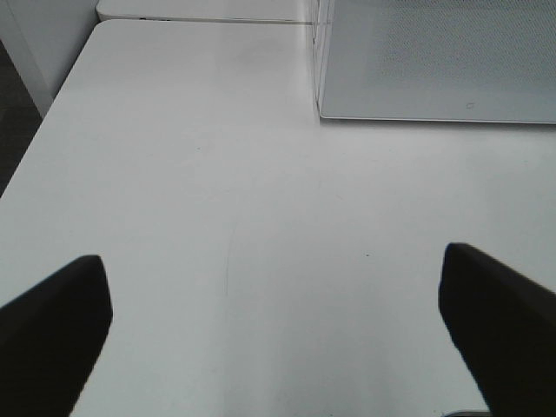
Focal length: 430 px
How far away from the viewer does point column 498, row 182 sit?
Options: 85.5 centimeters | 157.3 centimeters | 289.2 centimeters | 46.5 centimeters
46.5 centimeters
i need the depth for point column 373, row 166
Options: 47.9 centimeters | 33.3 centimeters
47.9 centimeters
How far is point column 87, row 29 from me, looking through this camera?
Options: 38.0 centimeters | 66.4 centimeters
66.4 centimeters
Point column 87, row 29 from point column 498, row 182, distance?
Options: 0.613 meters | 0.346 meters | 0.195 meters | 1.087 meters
0.613 meters
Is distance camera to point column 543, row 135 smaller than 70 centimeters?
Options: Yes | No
Yes
